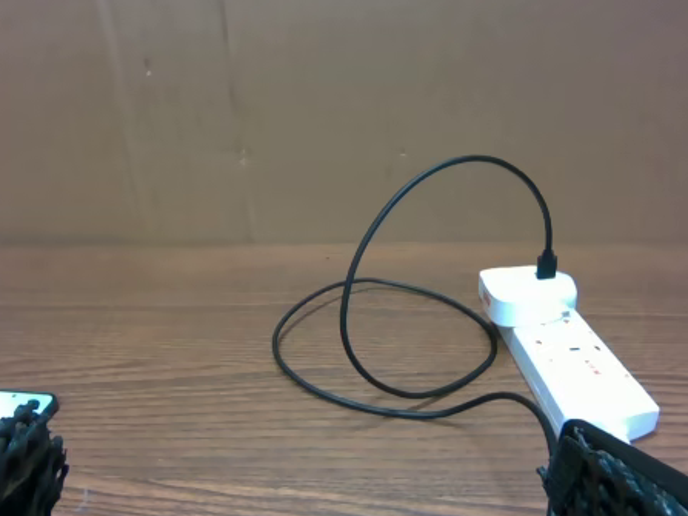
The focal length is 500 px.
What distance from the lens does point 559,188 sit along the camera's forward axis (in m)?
0.585

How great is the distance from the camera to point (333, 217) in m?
0.624

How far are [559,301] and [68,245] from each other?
2.015 feet

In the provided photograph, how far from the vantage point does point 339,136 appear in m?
0.581

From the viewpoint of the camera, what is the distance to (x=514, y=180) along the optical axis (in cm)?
58.6

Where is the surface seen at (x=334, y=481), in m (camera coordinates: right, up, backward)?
(-0.006, -0.138, -0.307)

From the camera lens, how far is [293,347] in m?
0.436

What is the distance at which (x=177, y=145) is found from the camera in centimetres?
60.1

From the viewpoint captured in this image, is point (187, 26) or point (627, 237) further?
point (627, 237)

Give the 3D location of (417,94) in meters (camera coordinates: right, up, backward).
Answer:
(0.080, 0.179, -0.555)

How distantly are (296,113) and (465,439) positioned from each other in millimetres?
397

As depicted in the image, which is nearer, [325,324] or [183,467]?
[183,467]

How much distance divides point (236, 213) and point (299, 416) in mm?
340

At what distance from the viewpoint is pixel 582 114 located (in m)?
0.549

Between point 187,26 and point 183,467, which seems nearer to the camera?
point 183,467

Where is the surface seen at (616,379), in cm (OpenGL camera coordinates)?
(18.2, -8.2, -34.5)

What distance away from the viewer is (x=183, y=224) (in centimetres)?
64.5

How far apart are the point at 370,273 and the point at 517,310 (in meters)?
0.192

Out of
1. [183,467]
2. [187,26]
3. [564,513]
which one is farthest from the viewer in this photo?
[187,26]

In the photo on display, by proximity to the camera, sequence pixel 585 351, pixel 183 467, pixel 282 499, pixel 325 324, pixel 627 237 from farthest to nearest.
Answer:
pixel 627 237 > pixel 325 324 > pixel 585 351 > pixel 183 467 > pixel 282 499

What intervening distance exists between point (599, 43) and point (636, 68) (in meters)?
0.047

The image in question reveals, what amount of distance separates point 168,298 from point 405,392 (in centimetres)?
28.0

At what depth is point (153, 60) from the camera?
56.2 cm
